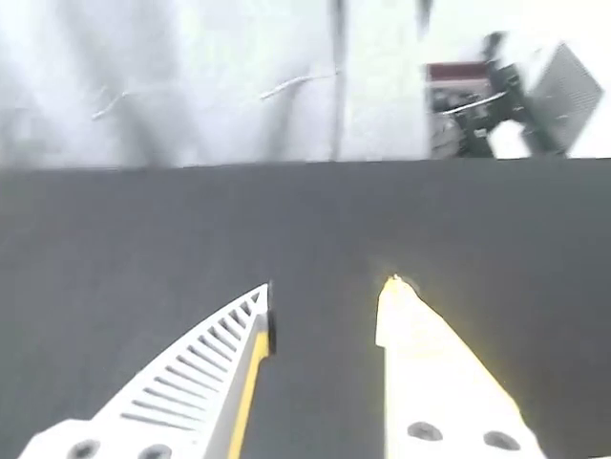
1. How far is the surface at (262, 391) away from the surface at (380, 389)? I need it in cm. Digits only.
7.7
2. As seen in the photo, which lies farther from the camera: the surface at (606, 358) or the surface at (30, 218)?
surface at (30, 218)
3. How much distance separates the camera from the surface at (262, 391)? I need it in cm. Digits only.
28.2
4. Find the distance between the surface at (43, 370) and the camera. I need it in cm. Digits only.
30.0
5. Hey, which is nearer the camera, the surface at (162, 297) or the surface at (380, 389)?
surface at (380, 389)
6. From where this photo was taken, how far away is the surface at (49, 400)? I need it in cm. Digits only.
28.5
